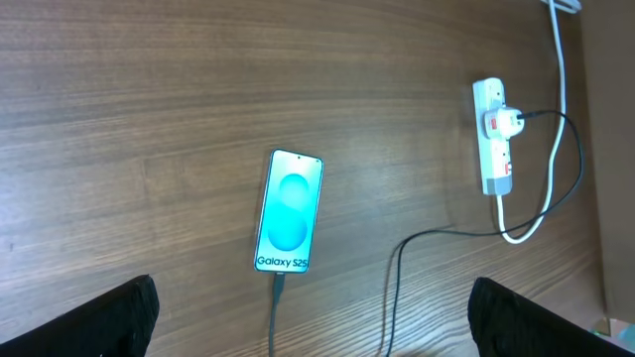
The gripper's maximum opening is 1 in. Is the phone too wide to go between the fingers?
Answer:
yes
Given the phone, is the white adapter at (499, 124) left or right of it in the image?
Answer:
right
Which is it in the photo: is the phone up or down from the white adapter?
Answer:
down
